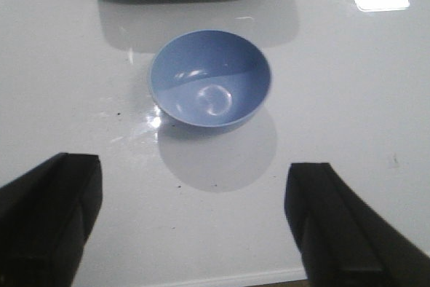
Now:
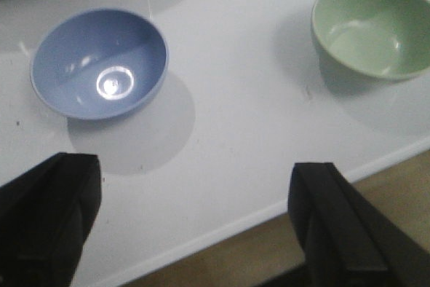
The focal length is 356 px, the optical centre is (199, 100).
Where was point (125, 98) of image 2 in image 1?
[218, 116]
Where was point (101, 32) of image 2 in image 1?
[213, 52]
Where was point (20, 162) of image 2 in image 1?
[112, 146]
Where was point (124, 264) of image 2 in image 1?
[179, 271]
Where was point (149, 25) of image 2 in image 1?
[259, 56]
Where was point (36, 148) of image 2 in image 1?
[129, 138]
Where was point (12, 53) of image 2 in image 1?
[130, 50]
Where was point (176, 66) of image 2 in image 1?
[272, 101]
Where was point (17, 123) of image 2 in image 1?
[118, 114]
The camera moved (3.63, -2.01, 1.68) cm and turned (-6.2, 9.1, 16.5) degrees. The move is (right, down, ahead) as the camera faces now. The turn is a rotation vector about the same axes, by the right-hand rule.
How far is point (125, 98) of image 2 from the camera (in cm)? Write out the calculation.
Same point in image 1: (218, 116)
Lens distortion: small
With the camera's turn undone = (218, 116) rotated by (6.2, -9.1, -16.5) degrees = (160, 80)
Shift in x = 160 − 125 = 35 px
Pixels from centre = 160 − 199 = -39 px
Depth = (focal length × move right − pixels from centre × move ahead) ÷ shift = (356 × 3.63 − (-39) × 1.68) ÷ 35 = (1292.28 − (-65.52)) ÷ 35 = 1357.8 ÷ 35 = 38.8 cm
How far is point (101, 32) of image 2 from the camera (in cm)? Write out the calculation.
Same point in image 1: (213, 52)
Lens distortion: small
With the camera's turn undone = (213, 52) rotated by (6.2, -9.1, -16.5) degrees = (136, 18)
Shift in x = 136 − 101 = 35 px
Pixels from centre = 136 − 199 = -63 px
Depth = (focal length × move right − pixels from centre × move ahead) ÷ shift = (356 × 3.63 − (-63) × 1.68) ÷ 35 = (1292.28 − (-105.84)) ÷ 35 = 1398.12 ÷ 35 = 39.9 cm
